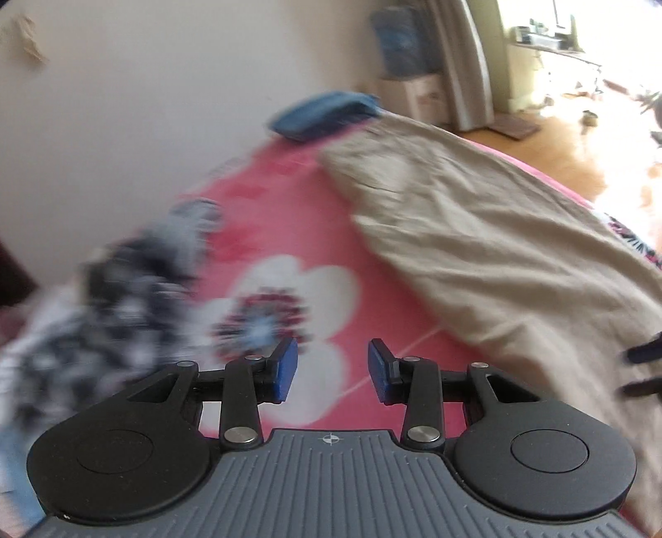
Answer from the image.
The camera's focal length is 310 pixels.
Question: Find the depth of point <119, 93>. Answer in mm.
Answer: Point <119, 93> appears at a camera distance of 958 millimetres.

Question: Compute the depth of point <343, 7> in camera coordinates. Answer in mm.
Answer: Point <343, 7> is at a depth of 1116 millimetres.

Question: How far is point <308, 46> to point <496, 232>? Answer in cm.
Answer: The segment joining point <308, 46> and point <496, 232> has a length of 141.4 centimetres.

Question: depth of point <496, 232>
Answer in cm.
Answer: Point <496, 232> lies at roughly 30.8 centimetres from the camera.

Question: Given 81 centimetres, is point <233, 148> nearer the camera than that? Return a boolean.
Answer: False

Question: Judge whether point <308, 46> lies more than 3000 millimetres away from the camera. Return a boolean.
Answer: False

